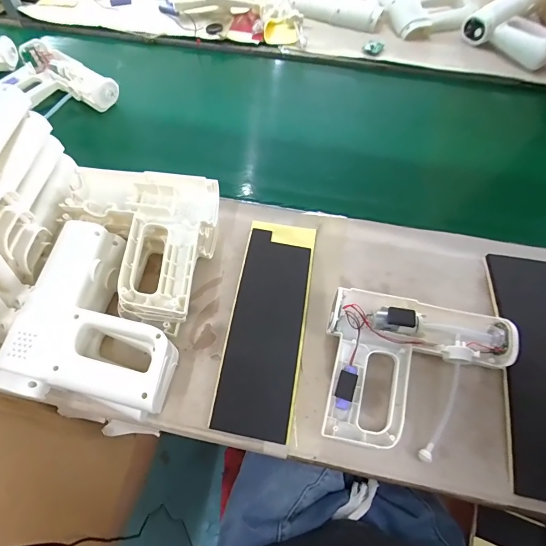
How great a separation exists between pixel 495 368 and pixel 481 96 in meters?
0.64

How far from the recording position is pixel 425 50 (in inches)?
29.10

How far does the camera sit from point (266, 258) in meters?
0.48

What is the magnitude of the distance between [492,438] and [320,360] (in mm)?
212

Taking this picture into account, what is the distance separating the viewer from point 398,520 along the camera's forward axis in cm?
45.2

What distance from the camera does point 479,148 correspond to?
85.2 centimetres

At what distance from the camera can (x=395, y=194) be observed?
1.06 m

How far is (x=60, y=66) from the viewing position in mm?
639

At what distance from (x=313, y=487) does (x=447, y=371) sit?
23.3 cm

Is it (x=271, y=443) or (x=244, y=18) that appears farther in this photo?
(x=244, y=18)

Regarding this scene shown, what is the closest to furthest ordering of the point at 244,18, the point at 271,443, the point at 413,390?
the point at 271,443
the point at 413,390
the point at 244,18

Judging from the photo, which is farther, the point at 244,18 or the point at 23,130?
the point at 244,18

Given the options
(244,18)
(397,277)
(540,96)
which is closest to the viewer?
(397,277)

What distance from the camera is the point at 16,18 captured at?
73.9 centimetres

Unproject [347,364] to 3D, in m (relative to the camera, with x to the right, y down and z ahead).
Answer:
(0.089, 0.112, 0.414)

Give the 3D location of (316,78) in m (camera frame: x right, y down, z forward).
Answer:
(0.096, -0.441, 0.779)

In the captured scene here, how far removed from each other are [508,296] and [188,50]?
30.89 inches

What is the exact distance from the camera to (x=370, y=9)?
76.1 cm

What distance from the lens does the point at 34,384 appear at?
1.077 ft

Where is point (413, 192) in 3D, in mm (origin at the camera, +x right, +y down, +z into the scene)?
(417, -240, 1043)

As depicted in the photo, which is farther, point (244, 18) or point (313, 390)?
point (244, 18)

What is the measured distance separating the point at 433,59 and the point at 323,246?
0.54 metres

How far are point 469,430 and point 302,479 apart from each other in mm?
217
